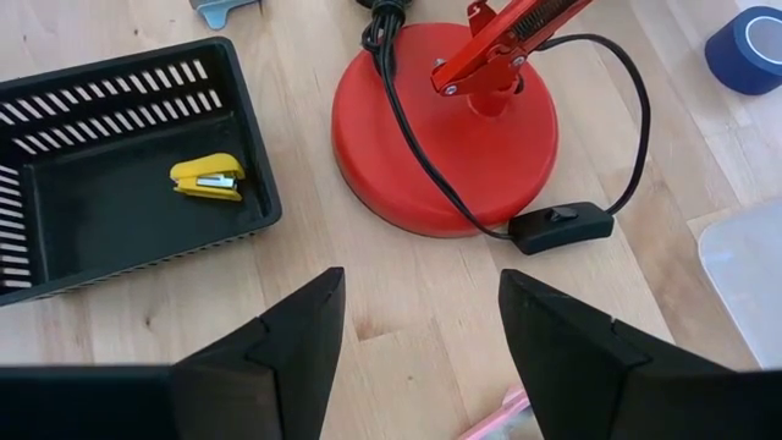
The yellow stapler is to the right of the end effector, true?
[A] No [B] Yes
Answer: [A]
Could you estimate how far the yellow stapler is from the camera?
[A] 38.2 centimetres [B] 23.1 centimetres [C] 63.1 centimetres
Answer: [B]
